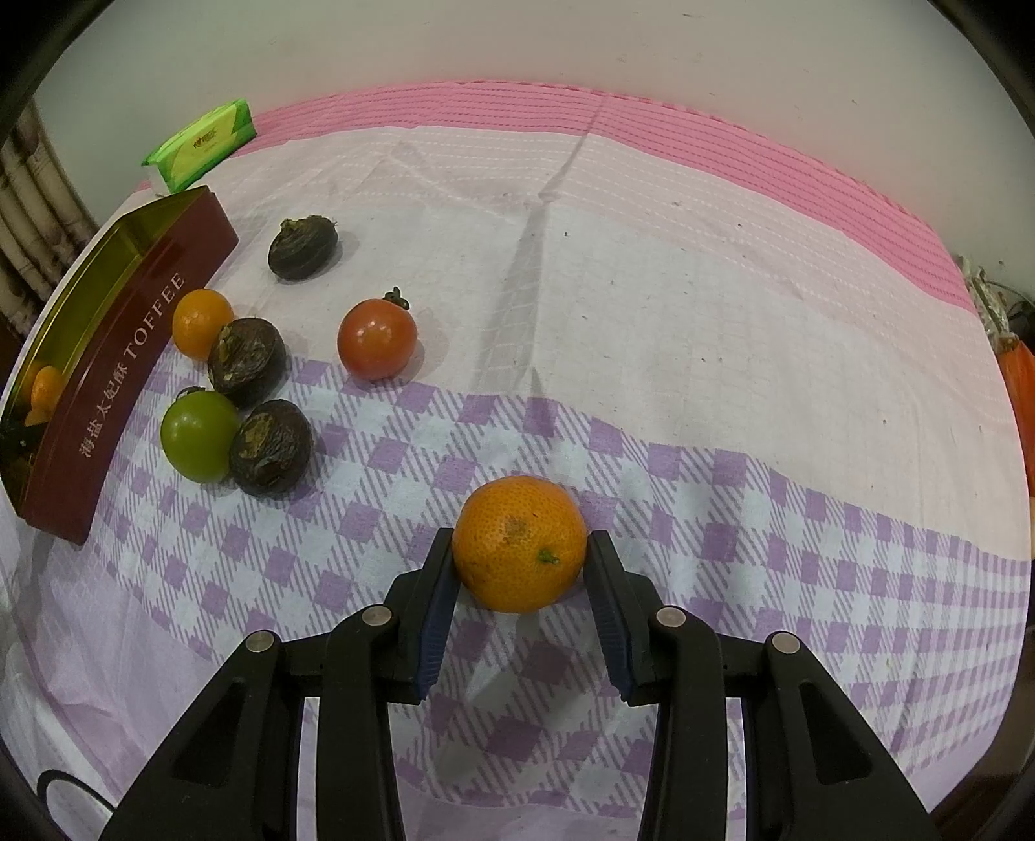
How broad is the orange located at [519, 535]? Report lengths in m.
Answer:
0.036 meters.
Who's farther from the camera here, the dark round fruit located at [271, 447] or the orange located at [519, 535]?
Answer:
The dark round fruit.
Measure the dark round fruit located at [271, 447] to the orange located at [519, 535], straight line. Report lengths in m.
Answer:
0.090 meters.
